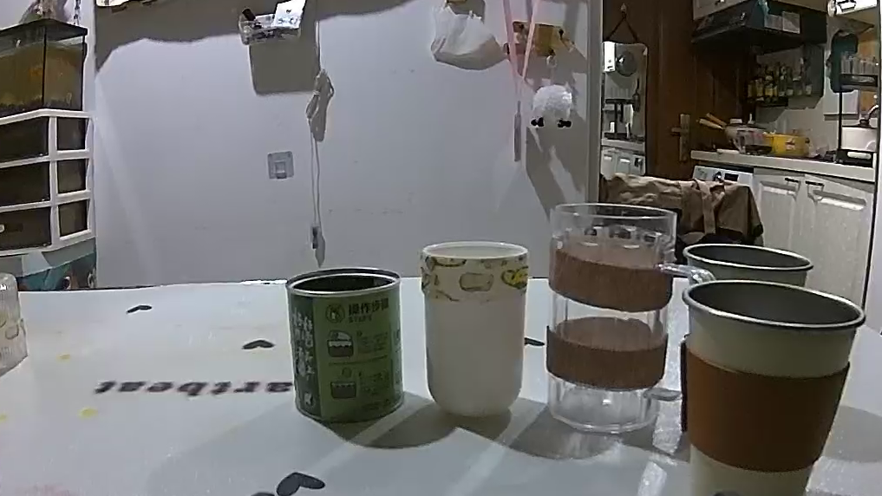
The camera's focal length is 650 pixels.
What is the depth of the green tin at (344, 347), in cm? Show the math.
Actual size ≈ 6.8 cm
Edges: (291, 349), (400, 345)
Size in the image = √((400 − 291)² + (349 − 345)²) = 109 px
Depth = focal length × actual size / size in the image = 650 × 6.8 / 109 = 40.6 cm
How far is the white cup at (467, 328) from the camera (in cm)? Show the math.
Actual size ≈ 5.8 cm
Edges: (425, 327), (524, 331)
Size in the image = √((524 − 425)² + (331 − 327)²) = 99 px
Depth = focal length × actual size / size in the image = 650 × 5.8 / 99 = 38.1 cm
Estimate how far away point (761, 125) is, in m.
3.25
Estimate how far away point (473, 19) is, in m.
1.21
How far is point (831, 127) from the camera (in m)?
2.62
